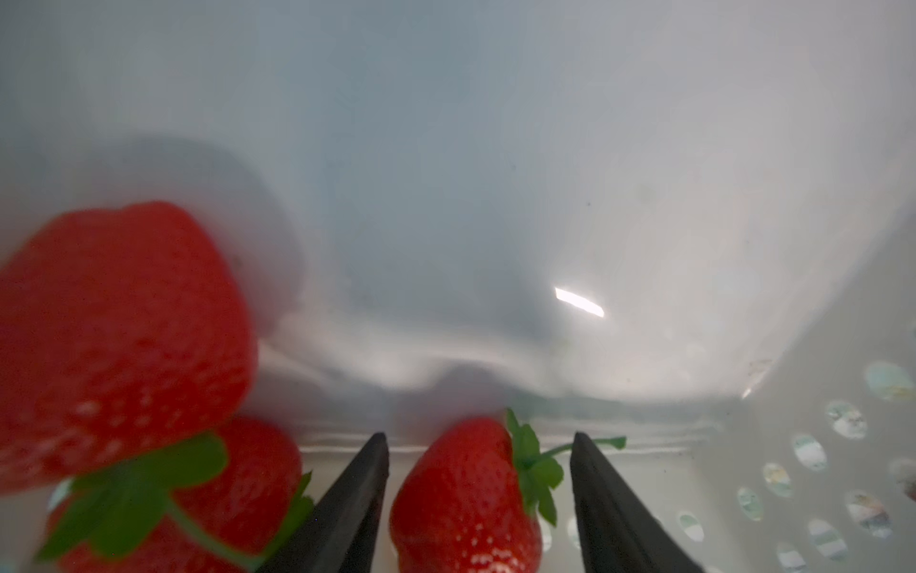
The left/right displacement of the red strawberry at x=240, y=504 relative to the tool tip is 5.3 centimetres to the left.
